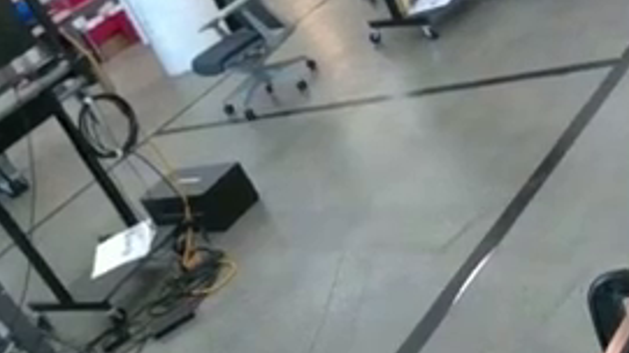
pixel (302, 66) z-depth (feet) ... 16.7
pixel (333, 277) z-depth (feet) ... 8.8
pixel (235, 145) observed depth (feet) ... 14.6
estimated depth of pixel (562, 177) (feet) ... 8.4
camera range to pixel (599, 29) (feet) ... 11.2
camera range to pixel (221, 170) (feet) ... 11.5
